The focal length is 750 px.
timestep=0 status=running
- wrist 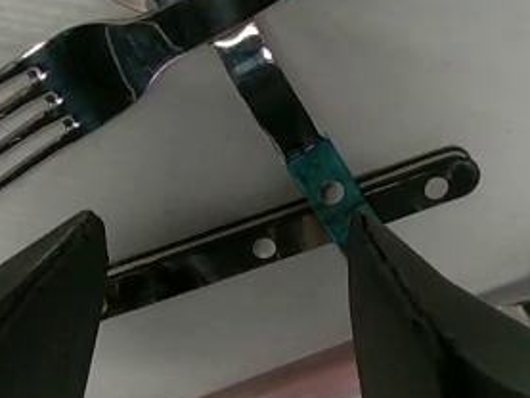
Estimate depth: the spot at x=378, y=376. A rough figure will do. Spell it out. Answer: eleven centimetres
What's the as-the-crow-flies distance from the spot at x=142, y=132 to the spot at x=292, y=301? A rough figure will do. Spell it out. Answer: seven centimetres
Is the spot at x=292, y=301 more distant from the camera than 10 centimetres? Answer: yes
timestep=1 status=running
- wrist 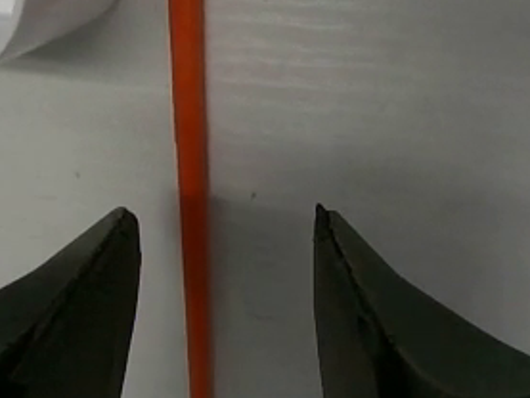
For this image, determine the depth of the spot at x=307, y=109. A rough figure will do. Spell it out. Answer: fifteen centimetres
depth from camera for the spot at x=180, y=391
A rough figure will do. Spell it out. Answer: nineteen centimetres
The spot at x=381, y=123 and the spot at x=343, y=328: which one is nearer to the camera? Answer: the spot at x=343, y=328
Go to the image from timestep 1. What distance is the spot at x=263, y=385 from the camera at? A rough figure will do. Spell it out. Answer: eighteen centimetres
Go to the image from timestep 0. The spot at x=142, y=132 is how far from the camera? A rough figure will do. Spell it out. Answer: eighteen centimetres
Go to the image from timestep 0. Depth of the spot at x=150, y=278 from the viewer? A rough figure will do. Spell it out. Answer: nineteen centimetres
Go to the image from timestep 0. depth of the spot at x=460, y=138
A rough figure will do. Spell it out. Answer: nineteen centimetres
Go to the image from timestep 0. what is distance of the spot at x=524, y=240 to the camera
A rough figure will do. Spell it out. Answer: twenty-one centimetres
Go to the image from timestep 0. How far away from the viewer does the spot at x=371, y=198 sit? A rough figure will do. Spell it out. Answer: nineteen centimetres
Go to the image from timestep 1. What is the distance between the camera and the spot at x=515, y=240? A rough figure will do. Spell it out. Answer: fifteen centimetres
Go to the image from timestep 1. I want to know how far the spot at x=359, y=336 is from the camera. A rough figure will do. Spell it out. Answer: nine centimetres
